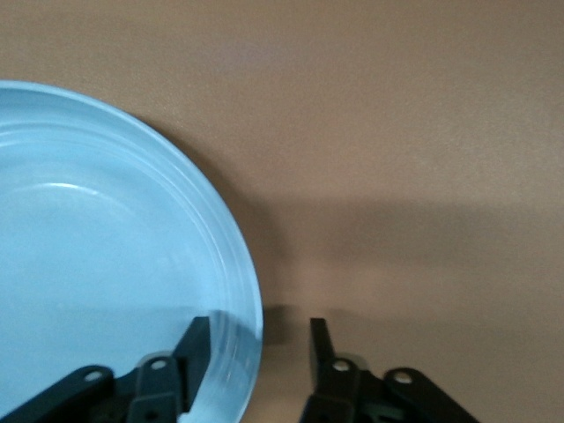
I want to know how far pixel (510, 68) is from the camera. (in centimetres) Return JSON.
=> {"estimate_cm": 16.0}
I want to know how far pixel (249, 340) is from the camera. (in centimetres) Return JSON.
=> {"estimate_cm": 15.3}
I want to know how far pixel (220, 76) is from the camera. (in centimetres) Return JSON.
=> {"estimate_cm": 15.6}
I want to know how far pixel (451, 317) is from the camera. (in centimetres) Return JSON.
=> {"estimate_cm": 17.4}
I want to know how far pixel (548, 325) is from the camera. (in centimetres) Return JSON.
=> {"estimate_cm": 17.6}
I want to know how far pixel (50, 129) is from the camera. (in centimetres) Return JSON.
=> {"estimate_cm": 14.6}
